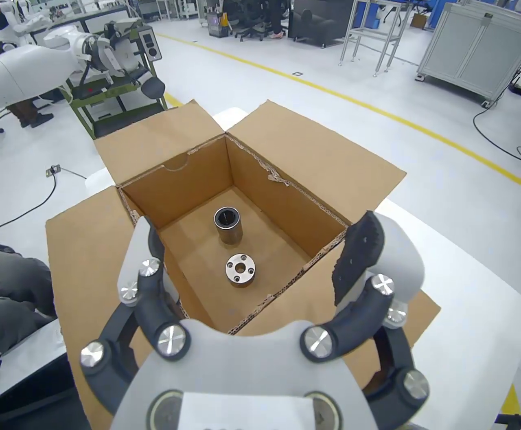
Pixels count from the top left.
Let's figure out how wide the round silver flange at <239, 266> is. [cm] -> 5.6 centimeters wide.
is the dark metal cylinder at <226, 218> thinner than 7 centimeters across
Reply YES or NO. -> YES.
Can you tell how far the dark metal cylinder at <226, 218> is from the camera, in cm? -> I'd estimate 39.8 centimeters.
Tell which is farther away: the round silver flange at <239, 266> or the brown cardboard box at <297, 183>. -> The round silver flange is farther.
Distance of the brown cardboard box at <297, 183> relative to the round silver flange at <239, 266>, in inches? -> About 7.6 inches apart.
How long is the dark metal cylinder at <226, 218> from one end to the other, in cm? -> It comes to about 8.0 centimeters.
